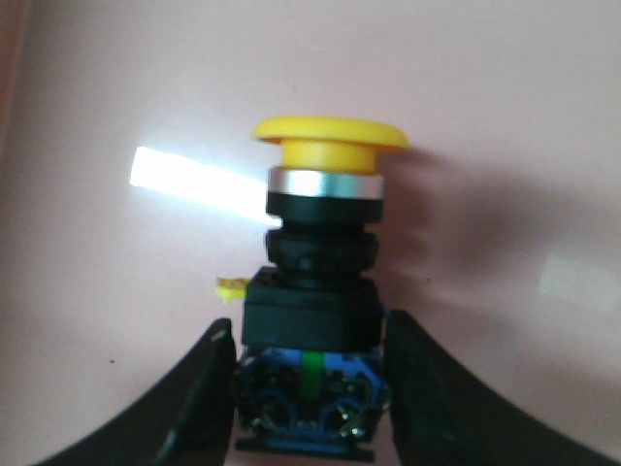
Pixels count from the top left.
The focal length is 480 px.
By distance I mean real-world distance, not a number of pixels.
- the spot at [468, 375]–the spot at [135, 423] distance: 2in
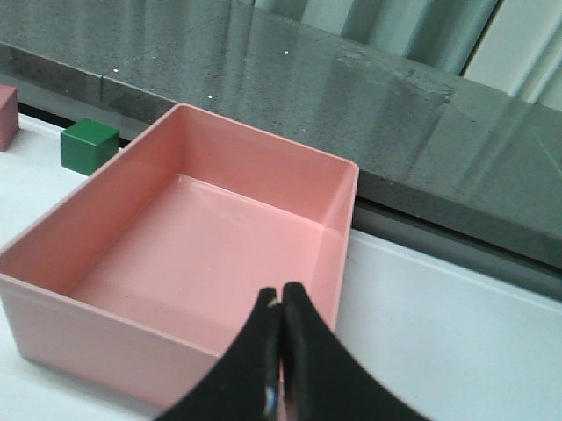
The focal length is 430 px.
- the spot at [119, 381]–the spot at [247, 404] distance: 12in
